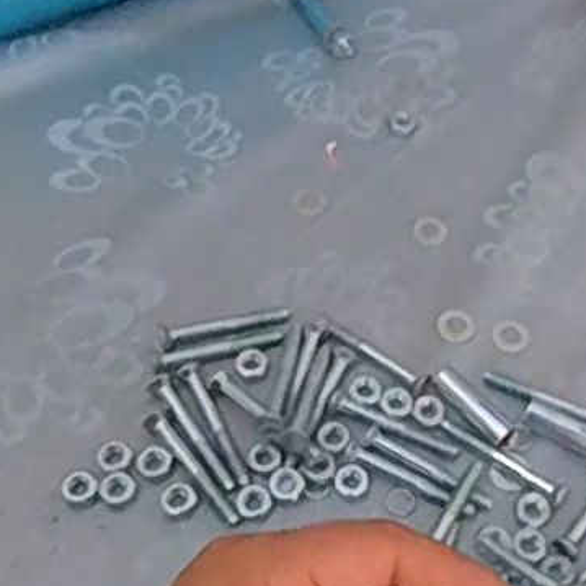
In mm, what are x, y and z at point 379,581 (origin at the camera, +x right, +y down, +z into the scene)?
(24, 80, 285)

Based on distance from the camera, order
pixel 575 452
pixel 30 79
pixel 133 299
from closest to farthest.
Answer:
1. pixel 575 452
2. pixel 133 299
3. pixel 30 79

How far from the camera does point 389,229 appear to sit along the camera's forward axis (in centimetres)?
47.2

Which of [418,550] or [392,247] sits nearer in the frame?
[418,550]

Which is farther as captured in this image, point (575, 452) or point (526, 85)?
point (526, 85)

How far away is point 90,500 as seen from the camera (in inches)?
15.75

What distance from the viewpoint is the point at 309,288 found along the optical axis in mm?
454

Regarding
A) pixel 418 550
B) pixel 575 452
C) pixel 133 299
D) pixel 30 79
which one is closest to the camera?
pixel 418 550

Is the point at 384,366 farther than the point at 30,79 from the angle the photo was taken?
No

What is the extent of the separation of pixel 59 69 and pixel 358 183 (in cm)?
16.1

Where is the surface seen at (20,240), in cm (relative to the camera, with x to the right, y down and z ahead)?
(-12.1, -2.3, 47.0)

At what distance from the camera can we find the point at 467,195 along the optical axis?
0.481 m

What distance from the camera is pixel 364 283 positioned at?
45.4 cm

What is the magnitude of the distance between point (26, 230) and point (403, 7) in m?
0.234

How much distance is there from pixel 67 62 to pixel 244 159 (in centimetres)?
10.6

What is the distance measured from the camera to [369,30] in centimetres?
54.0

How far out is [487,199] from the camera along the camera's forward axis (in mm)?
479

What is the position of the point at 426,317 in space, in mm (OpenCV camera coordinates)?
(59, 11, 445)

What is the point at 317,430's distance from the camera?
0.409 meters

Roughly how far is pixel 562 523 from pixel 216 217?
0.206m

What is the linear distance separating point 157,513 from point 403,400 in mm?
106

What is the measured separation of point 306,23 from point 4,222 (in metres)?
0.188

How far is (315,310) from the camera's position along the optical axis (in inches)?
17.58
